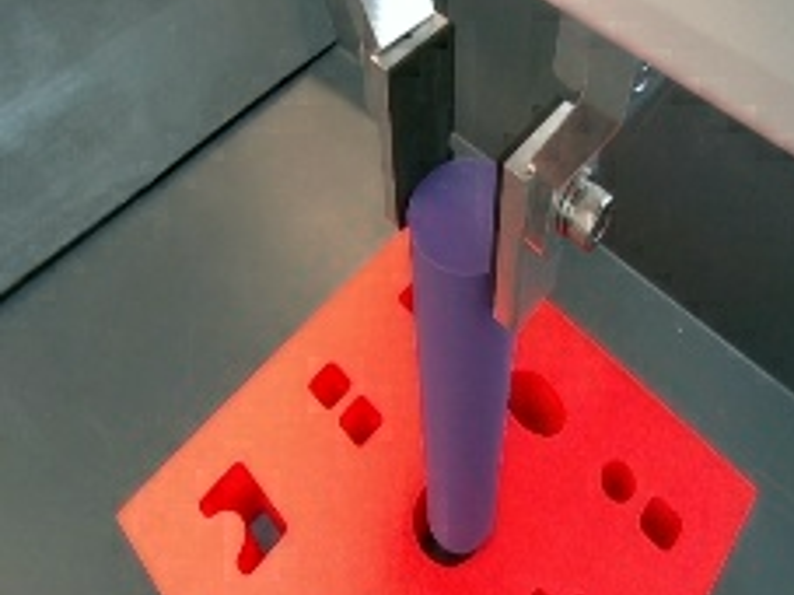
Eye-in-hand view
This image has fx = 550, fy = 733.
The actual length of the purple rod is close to 0.144 m.
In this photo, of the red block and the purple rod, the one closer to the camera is the purple rod.
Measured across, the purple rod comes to 0.026 m.
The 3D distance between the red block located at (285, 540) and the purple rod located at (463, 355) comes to 0.151 m.
